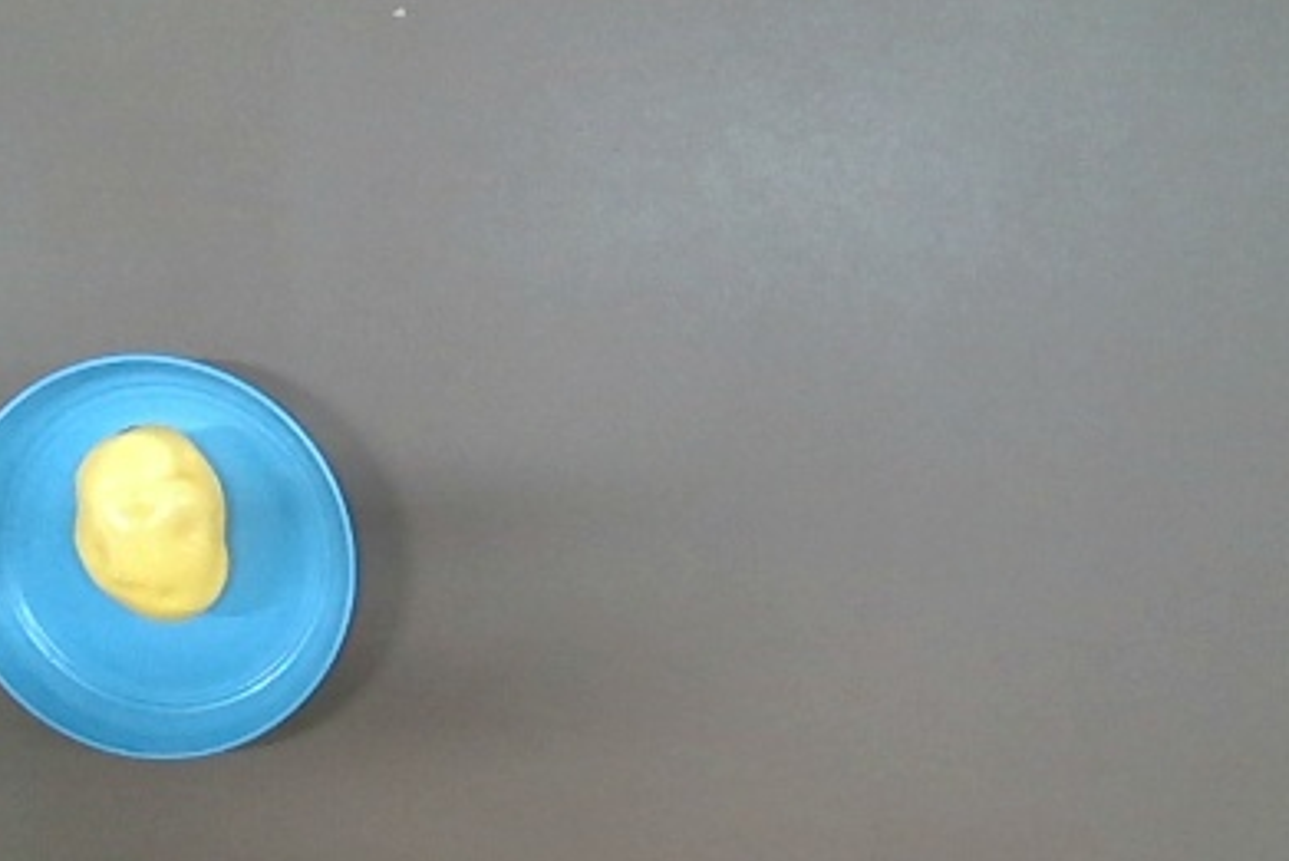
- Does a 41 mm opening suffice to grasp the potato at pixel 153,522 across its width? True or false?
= False.
